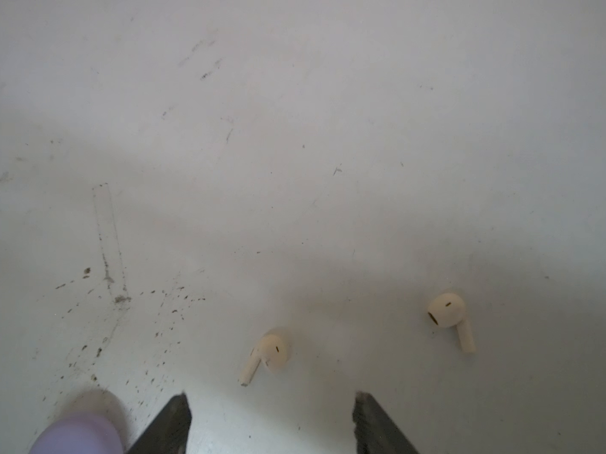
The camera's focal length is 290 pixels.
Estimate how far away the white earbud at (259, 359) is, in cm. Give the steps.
Actual size ≈ 1.7 cm
Edge pixels: (251, 352), (276, 372)
Size in pixels = √((276 − 251)² + (372 − 352)²) = 32 px
Depth = focal length × actual size / size in pixels = 290 × 1.7 / 32 = 15.4 cm
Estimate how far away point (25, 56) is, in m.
0.254
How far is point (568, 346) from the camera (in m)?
0.150
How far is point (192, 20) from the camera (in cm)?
24.4
